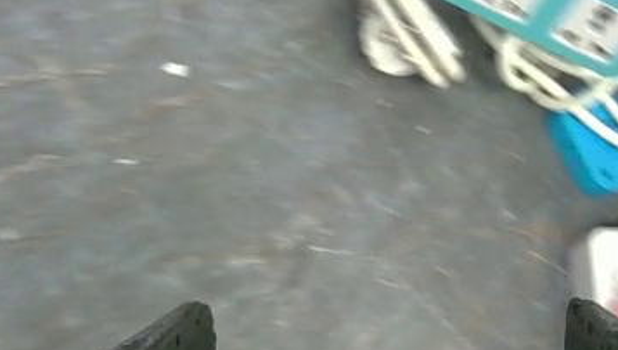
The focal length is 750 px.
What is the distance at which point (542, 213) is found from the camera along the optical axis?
16.81 inches

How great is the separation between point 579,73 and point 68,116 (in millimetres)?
271

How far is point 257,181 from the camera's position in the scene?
37.6cm

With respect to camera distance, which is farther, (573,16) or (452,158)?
(452,158)

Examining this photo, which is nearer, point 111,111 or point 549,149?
point 111,111

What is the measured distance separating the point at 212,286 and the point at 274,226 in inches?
1.70

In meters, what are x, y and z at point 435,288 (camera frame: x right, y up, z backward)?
(0.067, -0.060, -0.388)

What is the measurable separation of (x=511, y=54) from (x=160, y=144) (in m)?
0.187

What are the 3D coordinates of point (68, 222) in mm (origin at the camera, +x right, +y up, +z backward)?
(-104, -21, -341)

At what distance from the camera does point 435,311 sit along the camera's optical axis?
38.3cm

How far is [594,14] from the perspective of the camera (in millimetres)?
361

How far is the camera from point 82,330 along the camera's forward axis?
1.073 feet

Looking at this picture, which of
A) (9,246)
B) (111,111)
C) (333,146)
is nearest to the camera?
(9,246)

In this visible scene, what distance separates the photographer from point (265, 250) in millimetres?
365

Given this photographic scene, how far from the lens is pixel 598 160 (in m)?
0.434

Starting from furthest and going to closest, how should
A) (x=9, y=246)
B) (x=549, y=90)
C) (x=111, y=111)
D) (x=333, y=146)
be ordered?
1. (x=549, y=90)
2. (x=333, y=146)
3. (x=111, y=111)
4. (x=9, y=246)

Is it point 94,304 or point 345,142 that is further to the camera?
point 345,142

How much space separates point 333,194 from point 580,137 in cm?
16.0

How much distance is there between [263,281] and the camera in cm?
35.9

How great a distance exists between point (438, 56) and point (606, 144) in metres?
0.129

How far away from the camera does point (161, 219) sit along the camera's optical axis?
1.162ft

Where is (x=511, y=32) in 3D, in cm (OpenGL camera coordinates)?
(10.7, 7.5, -38.9)

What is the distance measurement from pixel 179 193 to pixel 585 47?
21.7 cm
